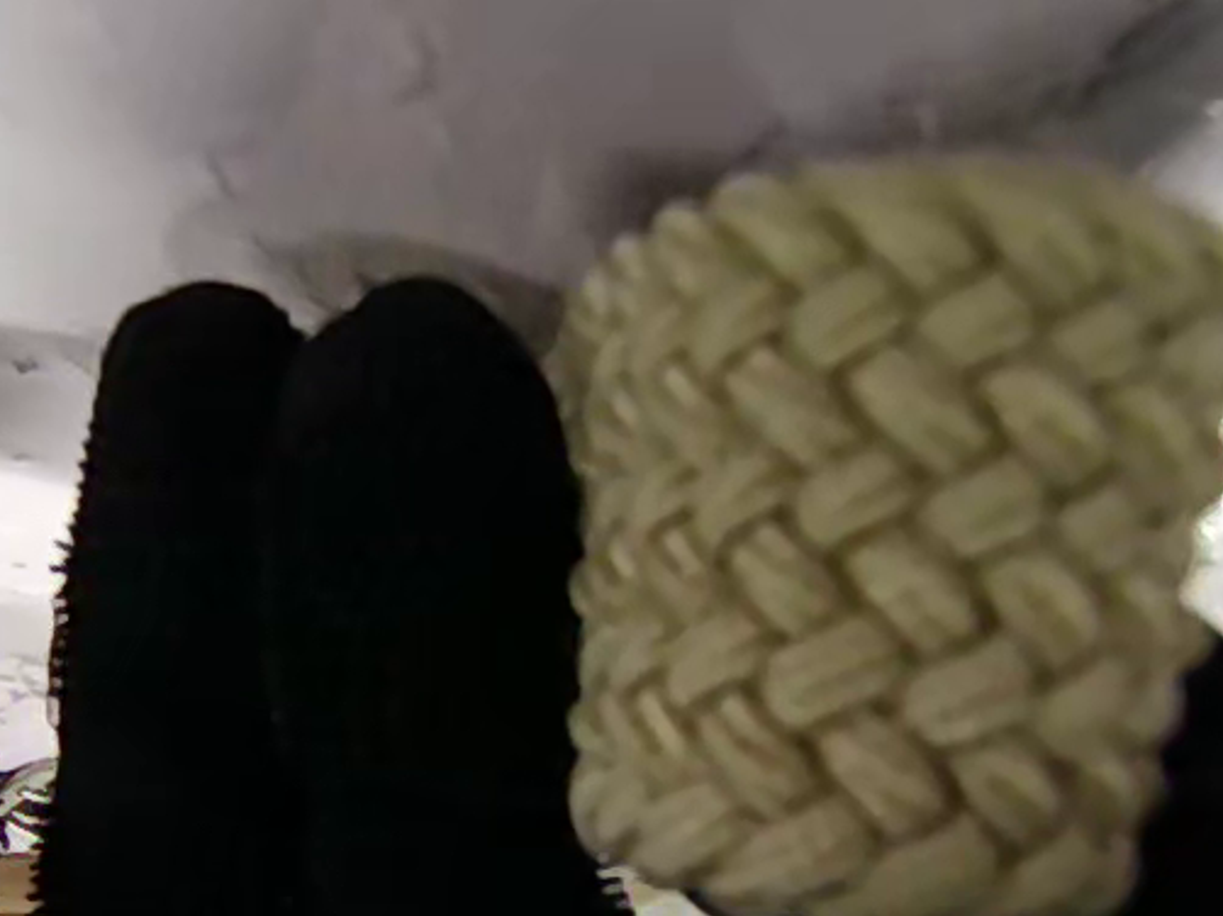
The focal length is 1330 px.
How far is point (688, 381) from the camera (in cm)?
7.3
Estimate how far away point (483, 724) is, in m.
0.076
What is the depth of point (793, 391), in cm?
7.0
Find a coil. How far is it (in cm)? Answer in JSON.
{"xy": [900, 537], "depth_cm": 6.8}
